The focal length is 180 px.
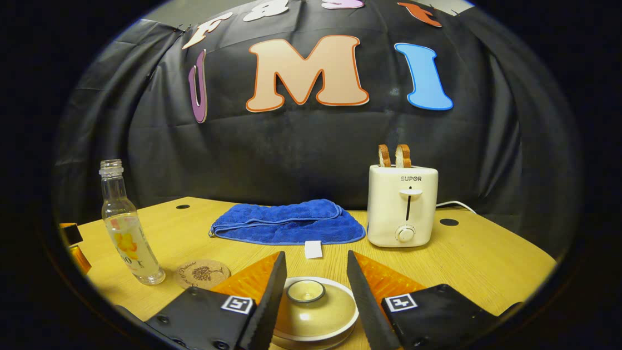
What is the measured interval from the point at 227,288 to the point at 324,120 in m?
0.522

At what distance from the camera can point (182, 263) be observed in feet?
0.715

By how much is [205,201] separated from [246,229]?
43.8cm

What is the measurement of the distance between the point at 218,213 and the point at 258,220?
0.226 m

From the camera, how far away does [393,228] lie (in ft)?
0.932

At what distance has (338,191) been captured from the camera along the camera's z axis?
0.563 metres

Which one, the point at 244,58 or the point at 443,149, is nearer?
the point at 443,149

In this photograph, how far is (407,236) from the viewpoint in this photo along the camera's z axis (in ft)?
0.862

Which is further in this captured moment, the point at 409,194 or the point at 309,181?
the point at 309,181

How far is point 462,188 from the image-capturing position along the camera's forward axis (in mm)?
437

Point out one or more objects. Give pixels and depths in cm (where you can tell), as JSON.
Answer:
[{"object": "white toaster", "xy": [402, 206], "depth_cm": 27.7}, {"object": "wooden table", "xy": [478, 267]}, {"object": "bottle", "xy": [128, 234]}, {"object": "folded blue towel", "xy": [287, 223], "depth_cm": 41.9}, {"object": "lid", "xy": [309, 314]}]

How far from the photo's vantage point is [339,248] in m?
0.317

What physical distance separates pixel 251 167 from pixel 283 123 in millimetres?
208

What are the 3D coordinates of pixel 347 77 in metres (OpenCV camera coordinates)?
(0.113, -0.352, 0.474)

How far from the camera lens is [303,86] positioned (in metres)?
0.497

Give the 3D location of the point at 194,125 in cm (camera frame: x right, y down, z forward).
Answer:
(-50.1, -23.9, 60.9)

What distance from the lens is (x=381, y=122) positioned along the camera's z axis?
1.591ft

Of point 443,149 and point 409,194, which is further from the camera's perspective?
point 443,149
